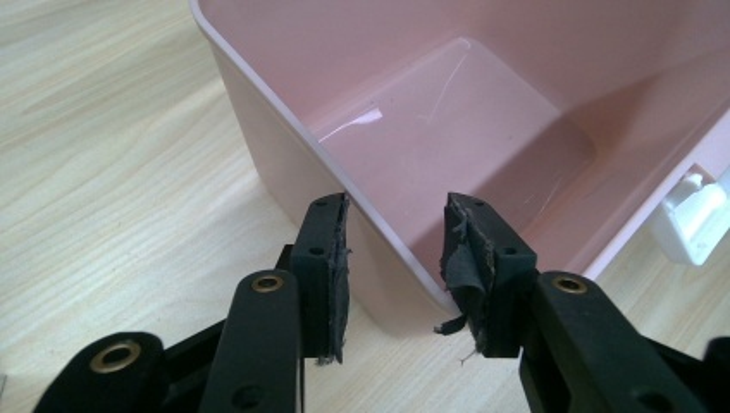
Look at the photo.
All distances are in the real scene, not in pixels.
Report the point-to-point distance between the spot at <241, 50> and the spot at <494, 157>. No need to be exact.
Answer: around 18 centimeters
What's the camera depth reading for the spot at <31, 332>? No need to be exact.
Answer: around 19 centimeters
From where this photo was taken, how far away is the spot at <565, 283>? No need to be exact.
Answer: around 7 centimeters
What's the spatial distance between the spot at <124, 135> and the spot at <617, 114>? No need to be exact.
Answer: around 32 centimeters
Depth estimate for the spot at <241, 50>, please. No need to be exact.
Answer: around 17 centimeters
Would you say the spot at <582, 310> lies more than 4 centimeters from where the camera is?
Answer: yes
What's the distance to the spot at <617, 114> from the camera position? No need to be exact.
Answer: around 25 centimeters
